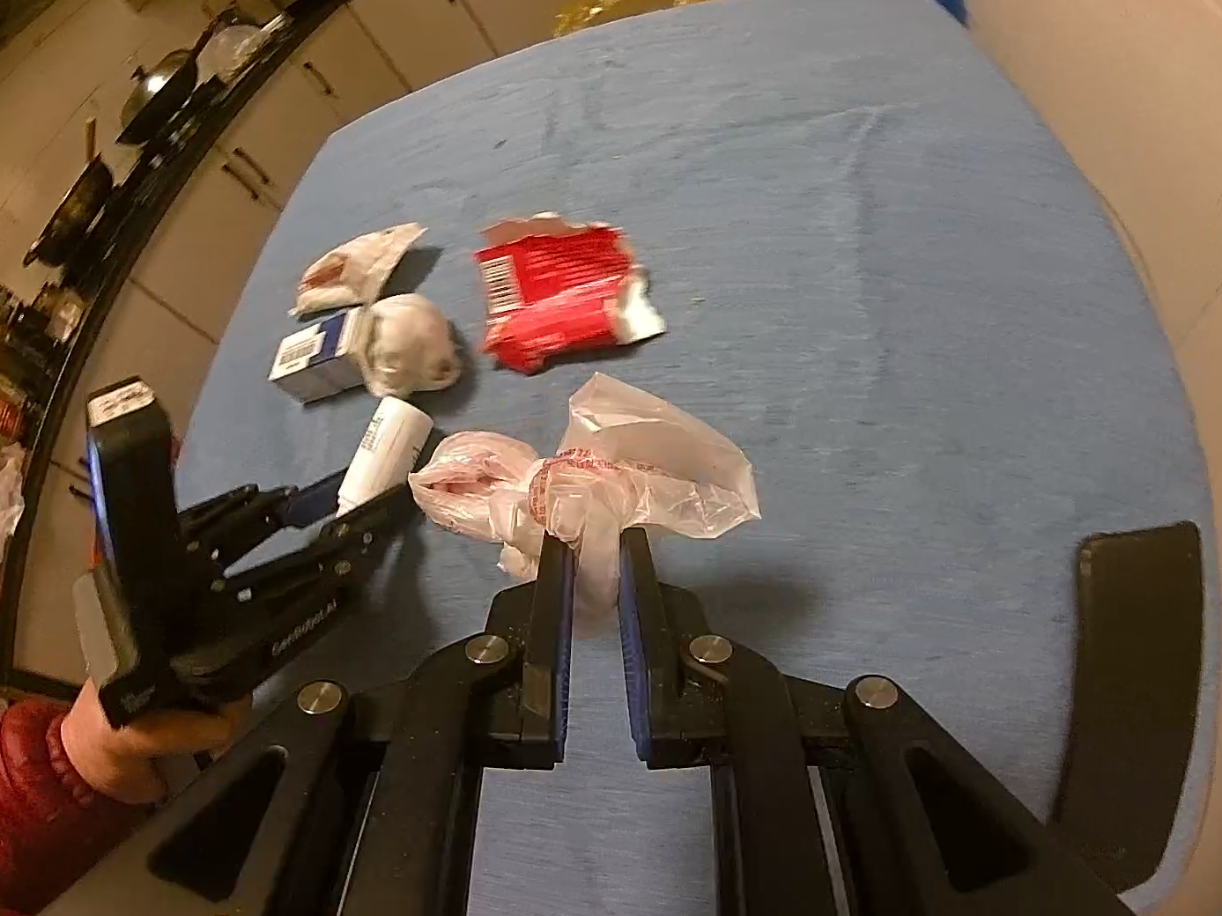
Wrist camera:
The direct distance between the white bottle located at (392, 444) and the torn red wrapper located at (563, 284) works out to twelve centimetres.
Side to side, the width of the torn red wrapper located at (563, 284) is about nine centimetres.
